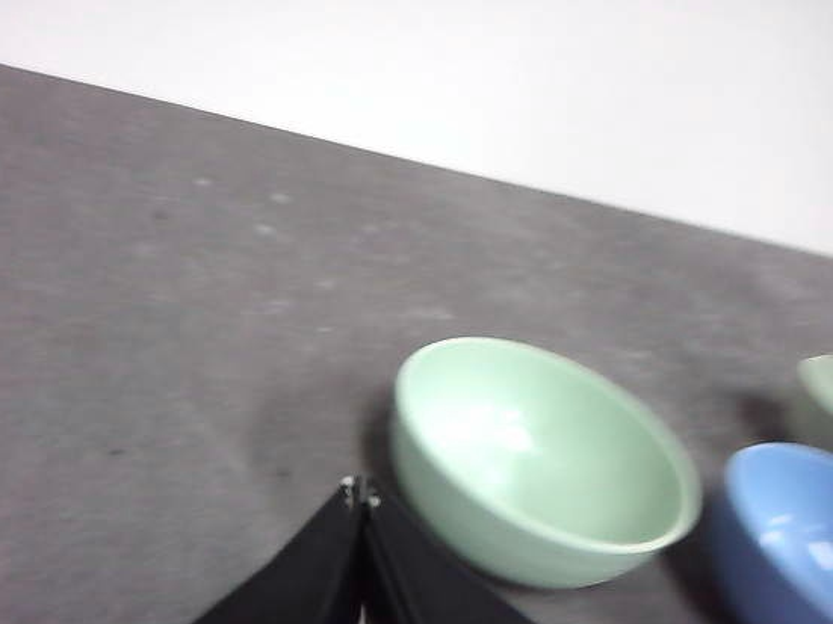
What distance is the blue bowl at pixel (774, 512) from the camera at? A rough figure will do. 362 millimetres
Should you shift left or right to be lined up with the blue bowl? right
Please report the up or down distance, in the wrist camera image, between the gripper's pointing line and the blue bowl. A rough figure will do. down: 129 millimetres
